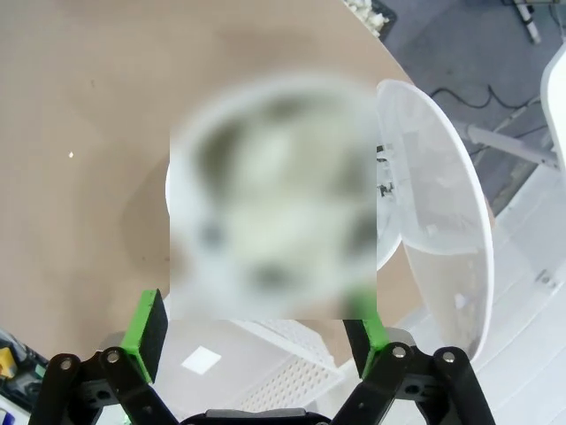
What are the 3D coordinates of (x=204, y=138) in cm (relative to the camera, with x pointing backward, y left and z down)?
(-15.0, 3.8, -4.0)

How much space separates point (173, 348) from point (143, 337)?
30.7cm

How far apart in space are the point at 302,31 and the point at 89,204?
0.26 m

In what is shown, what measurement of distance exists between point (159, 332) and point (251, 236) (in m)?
0.08

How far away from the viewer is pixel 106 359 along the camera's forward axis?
0.09 meters

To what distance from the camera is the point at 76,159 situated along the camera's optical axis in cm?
26.3

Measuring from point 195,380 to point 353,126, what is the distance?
15.82 inches

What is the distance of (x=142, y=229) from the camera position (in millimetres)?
305

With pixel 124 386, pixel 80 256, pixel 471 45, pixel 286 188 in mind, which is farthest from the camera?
pixel 471 45

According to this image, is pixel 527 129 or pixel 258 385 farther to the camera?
pixel 527 129

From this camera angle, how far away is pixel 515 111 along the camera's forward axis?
126.8 cm

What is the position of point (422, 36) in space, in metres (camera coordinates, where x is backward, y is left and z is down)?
(-1.074, -0.567, -0.746)

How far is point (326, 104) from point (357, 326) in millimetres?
109

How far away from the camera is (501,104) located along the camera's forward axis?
124.5 centimetres

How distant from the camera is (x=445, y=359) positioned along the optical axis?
0.284 ft

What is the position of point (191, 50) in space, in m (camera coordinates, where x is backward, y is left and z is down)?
(-0.242, 0.078, -0.146)

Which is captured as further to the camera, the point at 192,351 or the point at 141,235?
the point at 192,351

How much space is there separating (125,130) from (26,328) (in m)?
0.34

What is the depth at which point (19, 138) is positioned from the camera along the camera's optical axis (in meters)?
0.24

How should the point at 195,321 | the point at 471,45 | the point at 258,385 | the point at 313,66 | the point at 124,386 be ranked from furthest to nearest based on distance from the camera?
the point at 471,45
the point at 258,385
the point at 195,321
the point at 313,66
the point at 124,386

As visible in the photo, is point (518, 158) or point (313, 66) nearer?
point (313, 66)

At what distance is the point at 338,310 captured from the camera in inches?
15.29

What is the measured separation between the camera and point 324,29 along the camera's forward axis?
251 mm
